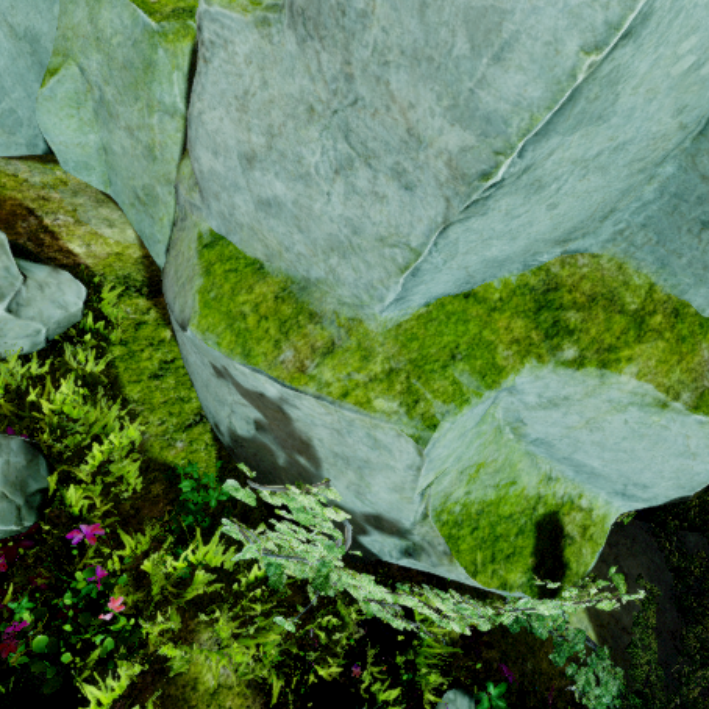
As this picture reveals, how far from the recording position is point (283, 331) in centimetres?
342

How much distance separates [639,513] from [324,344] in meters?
4.90

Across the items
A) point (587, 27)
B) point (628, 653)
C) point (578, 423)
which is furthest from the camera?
point (628, 653)

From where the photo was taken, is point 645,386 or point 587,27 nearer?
point 587,27

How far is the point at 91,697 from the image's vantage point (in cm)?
325

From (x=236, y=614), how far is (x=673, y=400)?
3617 mm

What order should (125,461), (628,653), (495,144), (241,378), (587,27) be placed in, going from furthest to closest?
(628,653) > (125,461) > (241,378) > (495,144) > (587,27)

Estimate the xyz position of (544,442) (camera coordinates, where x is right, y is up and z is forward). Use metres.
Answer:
(1.41, -0.65, 3.58)

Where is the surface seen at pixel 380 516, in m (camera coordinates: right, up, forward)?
(0.21, -1.22, 3.79)

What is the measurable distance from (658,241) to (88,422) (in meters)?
4.38

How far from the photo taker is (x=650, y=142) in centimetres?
228

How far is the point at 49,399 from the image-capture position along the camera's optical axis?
4298mm

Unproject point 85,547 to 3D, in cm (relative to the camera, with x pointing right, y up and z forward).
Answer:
(-198, -143, 391)

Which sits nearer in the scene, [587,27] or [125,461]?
[587,27]

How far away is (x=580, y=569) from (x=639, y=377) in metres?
1.92

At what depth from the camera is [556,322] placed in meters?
3.10

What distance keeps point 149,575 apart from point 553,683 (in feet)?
12.8

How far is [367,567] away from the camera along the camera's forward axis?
478cm

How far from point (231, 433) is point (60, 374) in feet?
4.78

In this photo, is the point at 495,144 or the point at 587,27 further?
the point at 495,144

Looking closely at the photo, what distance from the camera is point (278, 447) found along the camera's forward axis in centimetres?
411

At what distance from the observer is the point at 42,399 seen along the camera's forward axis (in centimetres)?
421

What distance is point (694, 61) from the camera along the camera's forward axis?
6.12 ft
